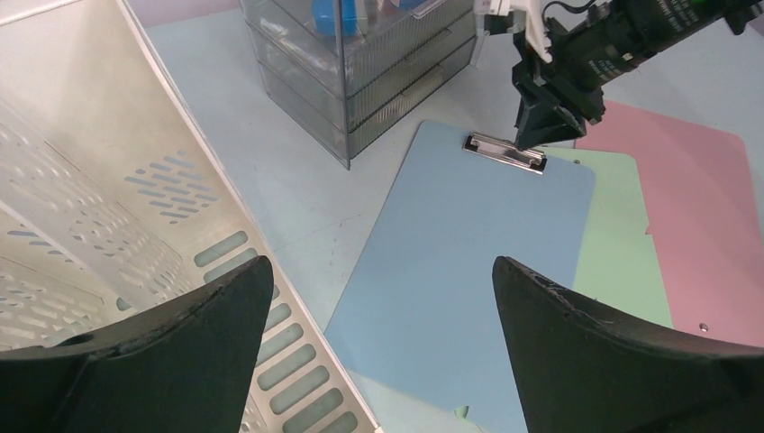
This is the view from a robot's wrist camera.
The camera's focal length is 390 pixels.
**Question:** Based on this wrist cam shot, is the green folder seen at [619, 279] left of where the TCP is now?
a: No
b: Yes
**Answer:** a

**Question:** Distance the end effector must still advance to come level with the green folder seen at [619, 279]?
a: 6.4 cm
b: 12.6 cm
**Answer:** b

